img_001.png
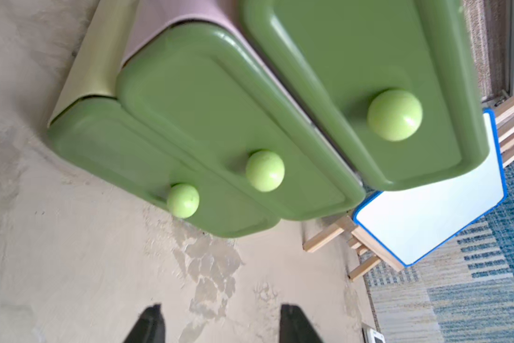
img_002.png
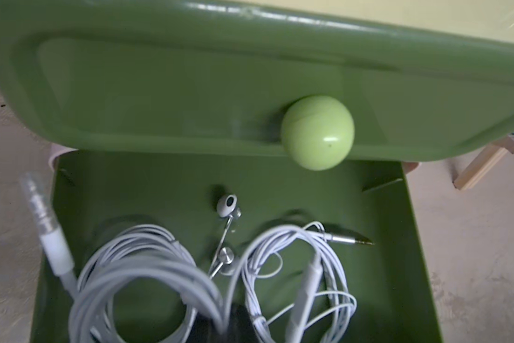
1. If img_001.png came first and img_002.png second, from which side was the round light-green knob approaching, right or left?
right
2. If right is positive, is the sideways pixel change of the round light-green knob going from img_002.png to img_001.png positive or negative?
positive
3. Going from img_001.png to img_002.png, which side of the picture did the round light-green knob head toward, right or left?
left
